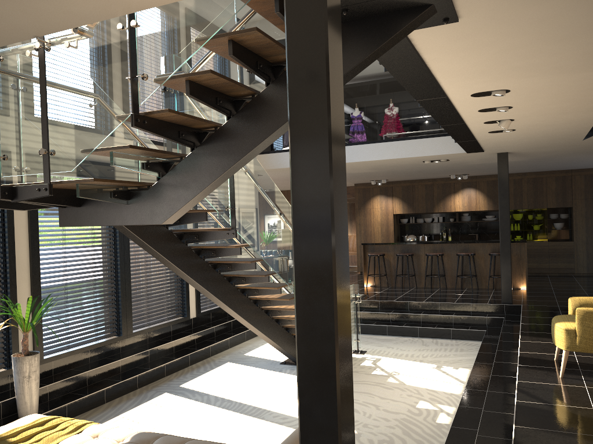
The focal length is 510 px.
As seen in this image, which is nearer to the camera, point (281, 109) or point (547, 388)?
point (281, 109)

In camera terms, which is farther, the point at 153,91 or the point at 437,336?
the point at 437,336

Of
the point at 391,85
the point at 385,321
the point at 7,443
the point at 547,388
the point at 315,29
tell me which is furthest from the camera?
the point at 391,85

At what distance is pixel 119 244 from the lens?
720 cm

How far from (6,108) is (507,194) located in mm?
8066

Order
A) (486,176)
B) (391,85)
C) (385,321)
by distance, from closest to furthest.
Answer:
(385,321) → (486,176) → (391,85)

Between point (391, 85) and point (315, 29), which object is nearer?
point (315, 29)

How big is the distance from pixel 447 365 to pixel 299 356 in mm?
5880

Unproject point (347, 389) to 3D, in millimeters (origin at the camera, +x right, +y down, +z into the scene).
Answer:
(204, 640, 2045)

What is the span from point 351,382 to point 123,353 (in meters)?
5.82

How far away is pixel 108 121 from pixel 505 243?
786 centimetres

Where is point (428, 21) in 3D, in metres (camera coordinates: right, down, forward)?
(0.75, -1.19, 2.94)

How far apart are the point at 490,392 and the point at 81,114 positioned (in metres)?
4.39

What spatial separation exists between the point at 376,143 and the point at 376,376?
4513 mm

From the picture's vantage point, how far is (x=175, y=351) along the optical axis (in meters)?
7.88

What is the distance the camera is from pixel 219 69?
158 inches

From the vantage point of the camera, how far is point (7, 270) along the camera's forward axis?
568cm

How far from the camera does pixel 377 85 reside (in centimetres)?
3299

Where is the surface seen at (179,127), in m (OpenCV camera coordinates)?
(-0.73, -0.64, 3.21)

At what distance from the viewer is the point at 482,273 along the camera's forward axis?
36.8 feet

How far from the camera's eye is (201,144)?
3.32m

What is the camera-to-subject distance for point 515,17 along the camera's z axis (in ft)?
9.71

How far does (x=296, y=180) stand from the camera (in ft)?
6.59
